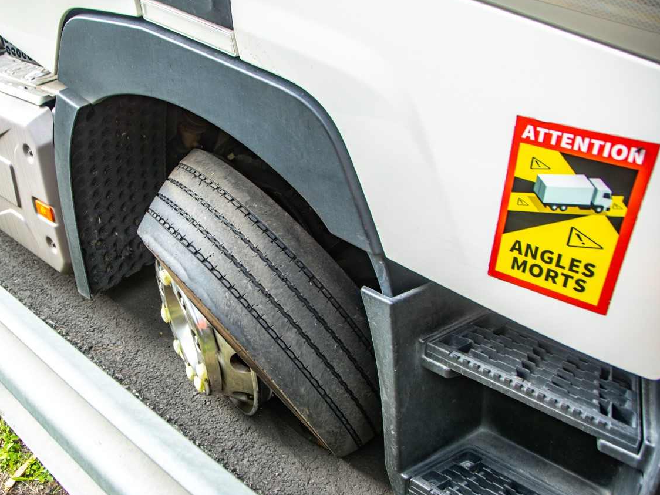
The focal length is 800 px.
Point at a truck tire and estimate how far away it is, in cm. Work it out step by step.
Pixel: (270, 295)
Edge pixels: (174, 169), (373, 435)
Apparent size = sqrt((373 - 174)^2 + (435 - 169)^2) = 332 px
Actual size: about 68.3 cm
Depth = focal length * actual size / apparent size = 800 * 68.3 / 332 = 164.6 cm
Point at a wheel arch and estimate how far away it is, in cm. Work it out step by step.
Pixel: (214, 101)
Edge pixels: (60, 53), (366, 201)
Apparent size = sqrt((366 - 60)^2 + (201 - 53)^2) = 340 px
Actual size: about 64.5 cm
Depth = focal length * actual size / apparent size = 800 * 64.5 / 340 = 151.8 cm
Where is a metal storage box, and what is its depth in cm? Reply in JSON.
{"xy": [10, 150], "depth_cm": 230.7}
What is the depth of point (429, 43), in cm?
117.9
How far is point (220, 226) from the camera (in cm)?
167.3
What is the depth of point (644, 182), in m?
1.072
